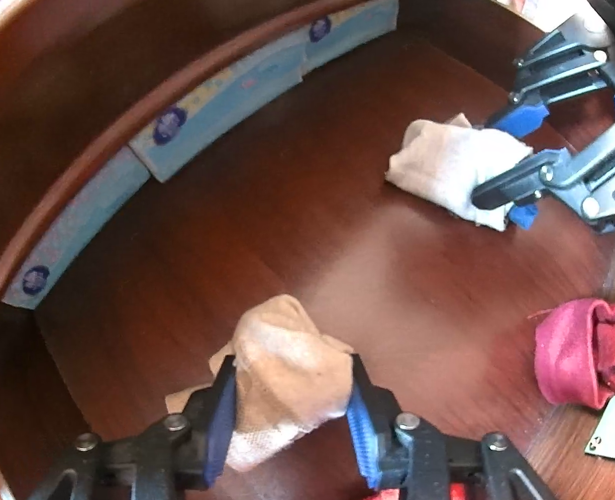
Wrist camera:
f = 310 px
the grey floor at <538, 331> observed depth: Not in this picture
farther one between the point at <387, 282> and the point at <311, 365>: The point at <387, 282>
drawer floor position in the image: <249, 223>
